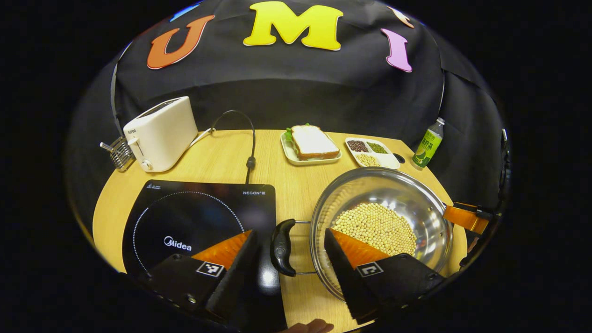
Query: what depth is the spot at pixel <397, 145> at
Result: About 504 mm.
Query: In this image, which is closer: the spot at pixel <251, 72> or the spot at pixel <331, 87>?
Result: The spot at pixel <251, 72> is closest.
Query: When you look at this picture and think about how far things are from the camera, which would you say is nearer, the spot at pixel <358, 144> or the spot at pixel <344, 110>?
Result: The spot at pixel <358, 144> is the nearer one.
